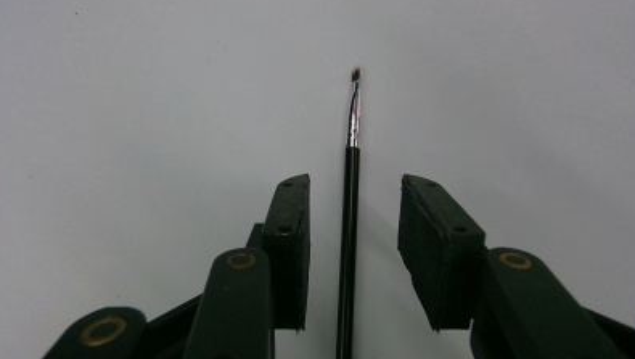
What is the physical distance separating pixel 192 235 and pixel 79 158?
58 millimetres

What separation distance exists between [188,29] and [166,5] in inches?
0.65

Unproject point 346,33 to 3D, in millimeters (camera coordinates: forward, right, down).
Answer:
(155, 13, -65)

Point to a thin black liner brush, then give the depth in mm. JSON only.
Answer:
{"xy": [349, 222], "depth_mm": 138}

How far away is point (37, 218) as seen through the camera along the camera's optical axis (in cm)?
14.1

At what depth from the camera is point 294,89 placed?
0.493 ft

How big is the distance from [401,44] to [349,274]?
0.101 metres

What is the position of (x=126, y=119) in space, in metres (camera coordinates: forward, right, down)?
(0.149, -0.081, -0.025)

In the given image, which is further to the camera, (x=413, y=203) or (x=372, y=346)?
(x=372, y=346)

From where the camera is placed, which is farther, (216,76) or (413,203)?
(216,76)

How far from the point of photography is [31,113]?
0.150 m

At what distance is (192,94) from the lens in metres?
0.150

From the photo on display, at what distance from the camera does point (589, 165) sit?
0.467 feet

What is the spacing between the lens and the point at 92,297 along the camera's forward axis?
0.135 meters

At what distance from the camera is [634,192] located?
140 millimetres

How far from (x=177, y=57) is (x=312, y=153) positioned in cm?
7.4

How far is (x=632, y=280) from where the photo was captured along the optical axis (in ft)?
0.437
